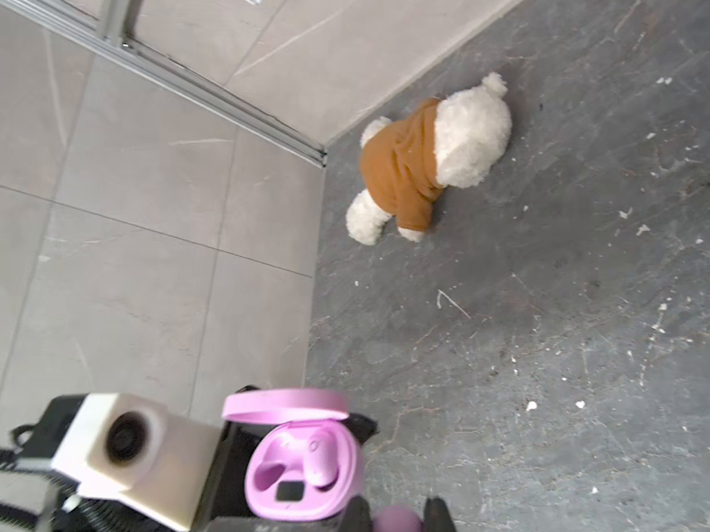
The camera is four hundred five millimetres above the table.
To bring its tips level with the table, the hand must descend three hundred thirty-four millimetres.
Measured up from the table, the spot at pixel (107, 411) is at three hundred seventy-six millimetres.
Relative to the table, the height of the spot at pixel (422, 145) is one hundred millimetres.
